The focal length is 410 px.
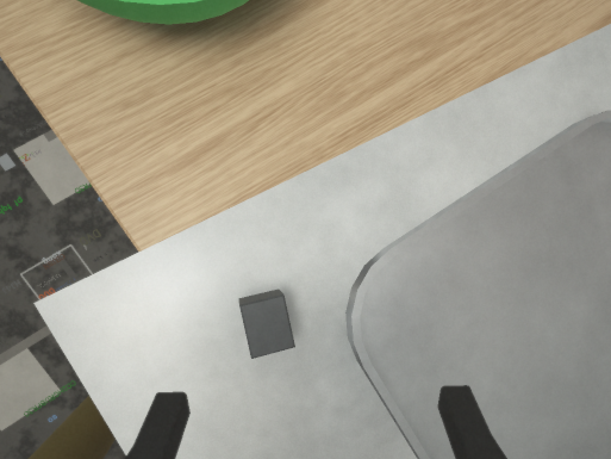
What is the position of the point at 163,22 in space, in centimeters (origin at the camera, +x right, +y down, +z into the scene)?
(-6.8, -10.0, 20.9)

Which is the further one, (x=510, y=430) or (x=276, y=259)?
(x=510, y=430)

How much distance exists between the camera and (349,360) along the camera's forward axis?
267mm

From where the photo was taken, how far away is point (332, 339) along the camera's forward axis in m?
0.27

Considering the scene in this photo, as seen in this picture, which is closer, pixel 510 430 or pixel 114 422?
pixel 114 422

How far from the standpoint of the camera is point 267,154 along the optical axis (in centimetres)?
26.3

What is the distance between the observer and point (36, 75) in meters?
0.24

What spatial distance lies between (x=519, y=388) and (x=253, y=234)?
219mm

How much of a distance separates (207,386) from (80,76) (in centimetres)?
19.5

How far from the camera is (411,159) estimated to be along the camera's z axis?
279 mm

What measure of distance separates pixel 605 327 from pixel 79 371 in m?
0.36

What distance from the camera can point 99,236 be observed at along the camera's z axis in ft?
3.18

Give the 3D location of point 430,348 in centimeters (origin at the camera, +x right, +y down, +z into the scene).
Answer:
(8.6, 8.1, 27.4)

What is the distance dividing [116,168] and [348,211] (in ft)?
0.46

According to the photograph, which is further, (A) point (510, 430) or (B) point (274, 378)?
(A) point (510, 430)

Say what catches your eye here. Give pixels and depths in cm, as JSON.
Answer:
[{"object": "tray", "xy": [555, 327], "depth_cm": 29.1}, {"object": "block", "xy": [266, 323], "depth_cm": 23.0}]

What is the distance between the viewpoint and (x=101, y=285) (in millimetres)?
244

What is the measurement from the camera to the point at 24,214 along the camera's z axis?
947 mm
